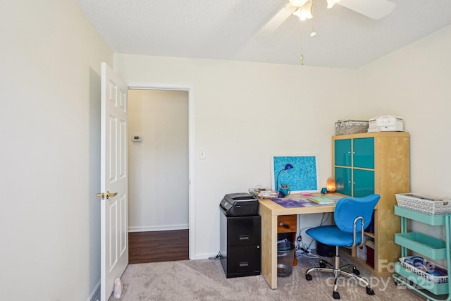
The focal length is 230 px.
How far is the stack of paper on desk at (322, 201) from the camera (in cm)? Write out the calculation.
Opposite edges: (307, 199), (334, 200)
Actual size ~ 28.3 cm
Size in the image = sqrt((334 - 307)**2 + (200 - 199)**2) = 27 px
Distance from the camera = focal length * actual size / size in the image = 230 * 28.3 / 27 = 241.1 cm
